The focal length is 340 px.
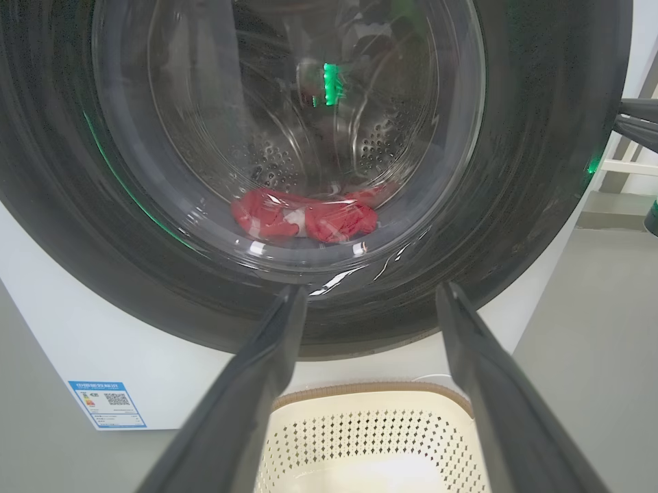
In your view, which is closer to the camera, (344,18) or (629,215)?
(344,18)

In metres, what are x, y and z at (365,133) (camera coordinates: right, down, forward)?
(0.039, -0.118, 0.352)

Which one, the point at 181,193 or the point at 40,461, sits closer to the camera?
the point at 181,193

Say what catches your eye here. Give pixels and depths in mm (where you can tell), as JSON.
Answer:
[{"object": "blue label", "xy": [107, 404], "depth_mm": 472}, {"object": "washing machine", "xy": [35, 329]}, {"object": "basket", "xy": [371, 394], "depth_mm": 435}, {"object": "red clothes", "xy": [305, 216], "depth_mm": 404}]

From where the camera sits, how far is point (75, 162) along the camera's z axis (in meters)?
0.282

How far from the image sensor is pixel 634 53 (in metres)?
0.248

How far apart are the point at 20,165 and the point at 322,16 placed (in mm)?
262

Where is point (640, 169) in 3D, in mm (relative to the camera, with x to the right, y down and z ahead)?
(1311, -333, 1234)

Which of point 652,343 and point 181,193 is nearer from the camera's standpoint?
point 181,193

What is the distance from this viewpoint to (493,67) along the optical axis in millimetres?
237

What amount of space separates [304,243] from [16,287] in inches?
11.75

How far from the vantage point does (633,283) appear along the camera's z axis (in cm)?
89.3

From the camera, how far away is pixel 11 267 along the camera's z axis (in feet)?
1.163

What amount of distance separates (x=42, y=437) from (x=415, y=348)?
0.578m

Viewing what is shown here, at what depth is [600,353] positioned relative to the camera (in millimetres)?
664

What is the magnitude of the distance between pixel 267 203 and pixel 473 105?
0.241 metres

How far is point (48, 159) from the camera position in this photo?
27.5cm

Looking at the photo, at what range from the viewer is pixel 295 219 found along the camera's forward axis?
402mm
